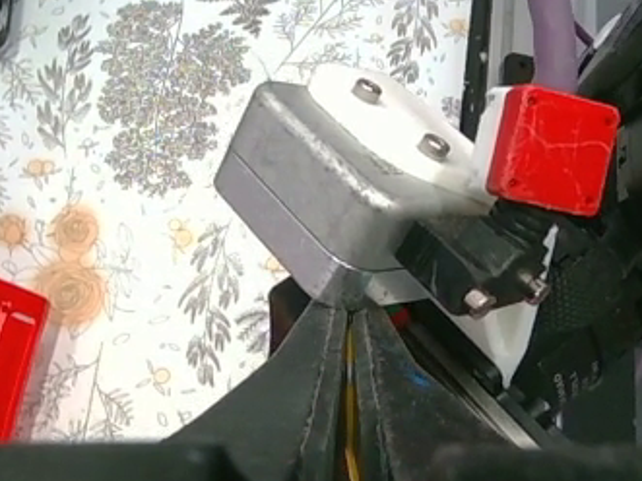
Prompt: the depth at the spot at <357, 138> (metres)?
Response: 0.138m

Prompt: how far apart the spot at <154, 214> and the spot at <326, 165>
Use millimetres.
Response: 386mm

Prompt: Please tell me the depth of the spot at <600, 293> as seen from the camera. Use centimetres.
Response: 20.6cm

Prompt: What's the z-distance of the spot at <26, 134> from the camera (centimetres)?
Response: 50.8cm

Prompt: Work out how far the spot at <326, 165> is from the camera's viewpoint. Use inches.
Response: 5.1in

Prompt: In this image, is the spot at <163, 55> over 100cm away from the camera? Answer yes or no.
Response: no

